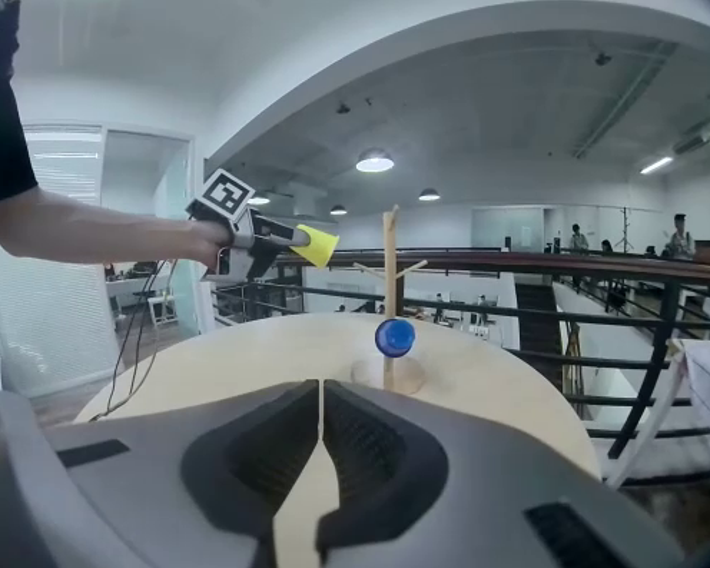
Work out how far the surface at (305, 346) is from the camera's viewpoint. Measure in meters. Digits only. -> 0.594
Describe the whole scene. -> A round, pale table stands beside a dark railing in an indoor space with white walls, with a peg stand and a blue cup on it. A person reaches in from the left with a hand-held gripper holding a yellow cup, while another gripper's jaws fill the foreground. Beyond the railing are ceiling lamps, a lower floor and a few people in the distance.
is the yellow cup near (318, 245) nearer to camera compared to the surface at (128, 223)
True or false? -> False
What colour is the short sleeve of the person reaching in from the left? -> The sleeve is black.
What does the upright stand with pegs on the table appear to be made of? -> Wood
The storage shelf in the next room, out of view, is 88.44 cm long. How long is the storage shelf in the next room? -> 88.44 cm
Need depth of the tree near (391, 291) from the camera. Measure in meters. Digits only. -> 0.423
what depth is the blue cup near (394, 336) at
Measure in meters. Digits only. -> 0.347
